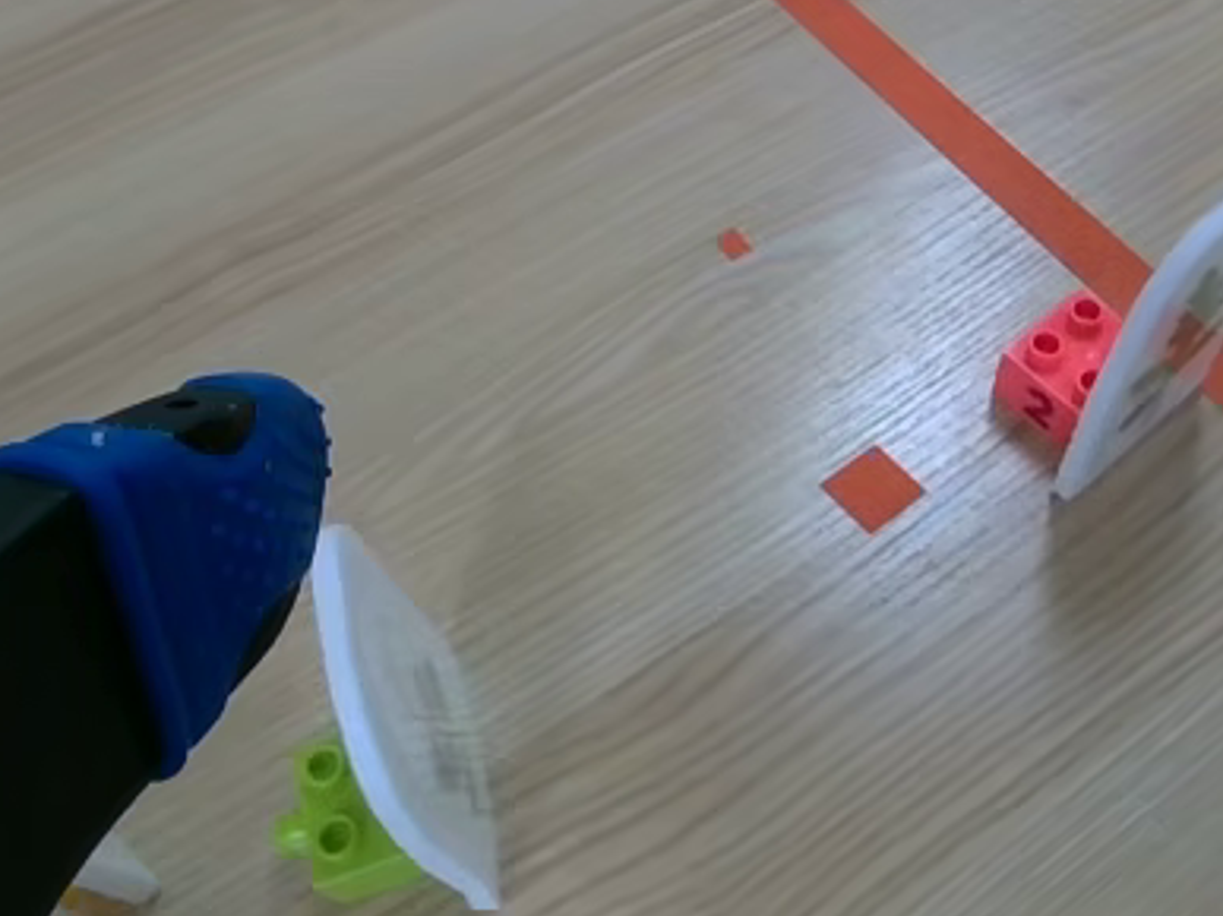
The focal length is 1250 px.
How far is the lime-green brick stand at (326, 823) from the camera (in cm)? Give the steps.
Physical size ≈ 3.0 cm
Edge pixels: (294, 772), (372, 895)
Size in the image = √((372 - 294)² + (895 - 772)²) = 146 px
Distance from the camera = focal length · physical size / size in the image = 1250 · 3.0 / 146 = 25.7 cm
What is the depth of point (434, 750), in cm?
23.9
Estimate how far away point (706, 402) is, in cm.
33.4
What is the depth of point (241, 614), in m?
0.101
